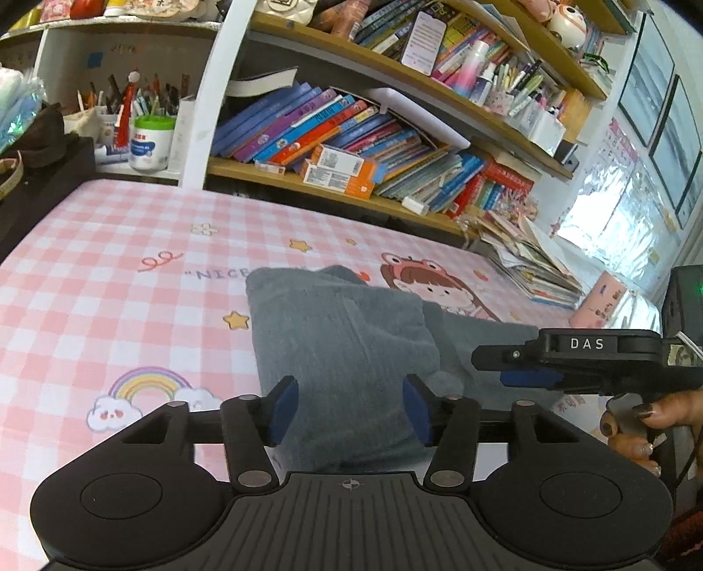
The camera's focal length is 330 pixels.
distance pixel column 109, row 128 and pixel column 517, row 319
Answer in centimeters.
~90.7 cm
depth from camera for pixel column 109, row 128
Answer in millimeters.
The depth is 474 mm.
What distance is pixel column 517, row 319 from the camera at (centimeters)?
Depth: 54.9 cm.
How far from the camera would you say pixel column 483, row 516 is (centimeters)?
That's 4.8 cm.
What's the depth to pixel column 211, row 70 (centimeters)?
Estimated at 38.4 cm.
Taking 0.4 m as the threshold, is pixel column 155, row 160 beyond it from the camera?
Yes
